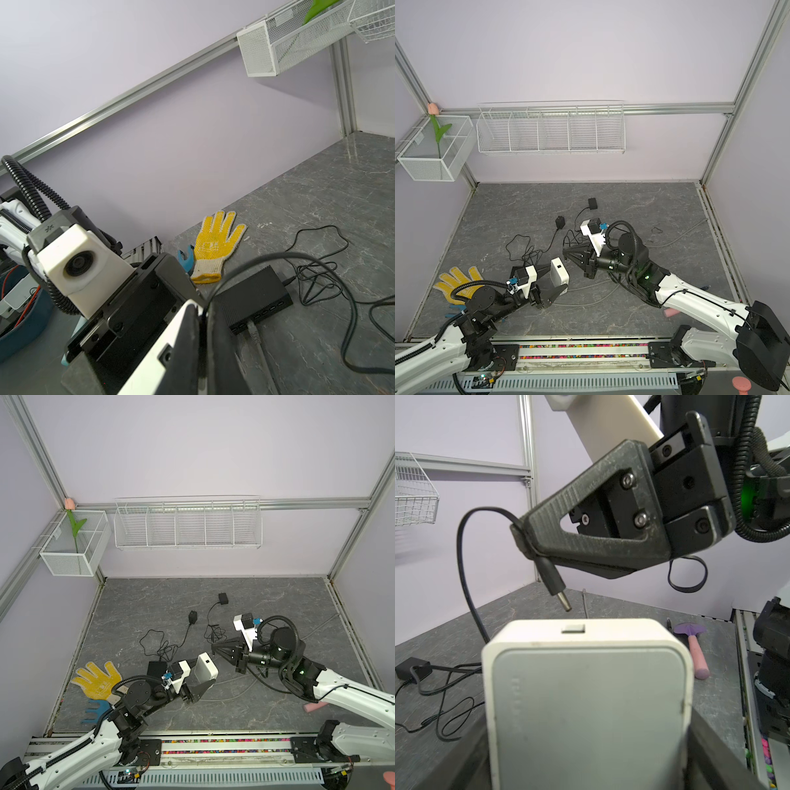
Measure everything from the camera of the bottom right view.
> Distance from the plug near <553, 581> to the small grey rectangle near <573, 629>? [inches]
1.1 in
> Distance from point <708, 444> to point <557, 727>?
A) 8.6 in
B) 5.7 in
B)
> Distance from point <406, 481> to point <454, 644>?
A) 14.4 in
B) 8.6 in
A)
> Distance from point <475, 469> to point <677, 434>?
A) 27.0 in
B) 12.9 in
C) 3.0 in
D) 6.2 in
A)
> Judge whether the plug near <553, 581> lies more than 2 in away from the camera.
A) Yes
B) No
A)
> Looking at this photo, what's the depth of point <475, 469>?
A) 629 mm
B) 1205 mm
A)
